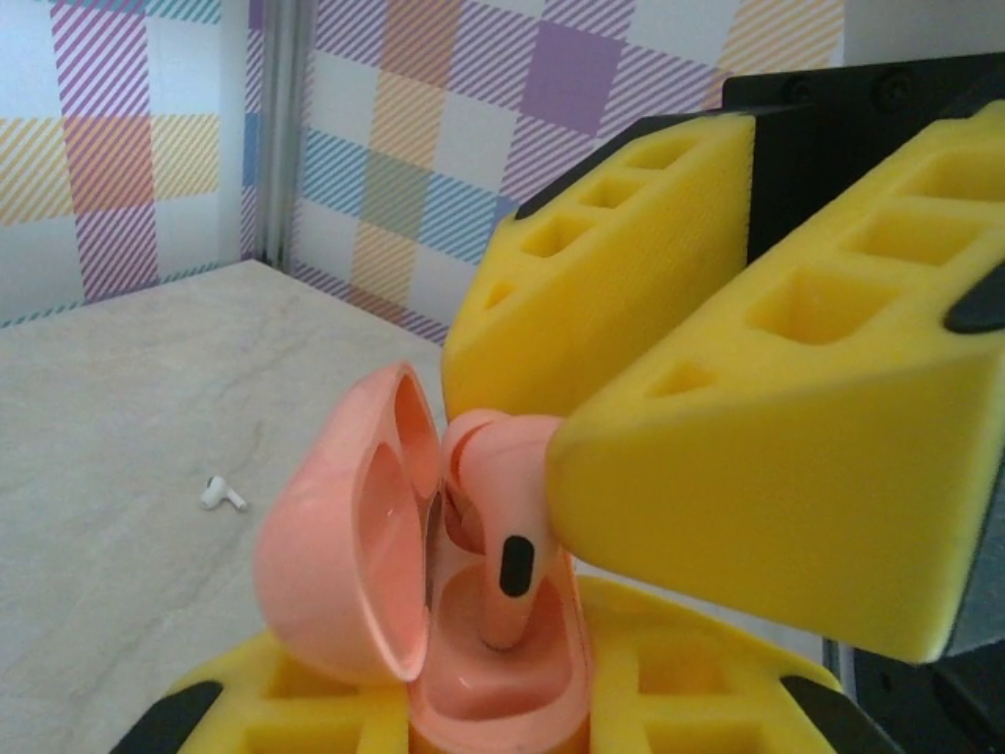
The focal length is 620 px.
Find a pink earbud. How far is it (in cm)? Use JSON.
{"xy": [493, 448], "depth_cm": 6.4}
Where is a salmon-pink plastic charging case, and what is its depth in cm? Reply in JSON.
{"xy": [371, 597], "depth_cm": 5.5}
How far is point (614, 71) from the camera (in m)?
0.593
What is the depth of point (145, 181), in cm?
63.4
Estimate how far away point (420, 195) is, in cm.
72.9
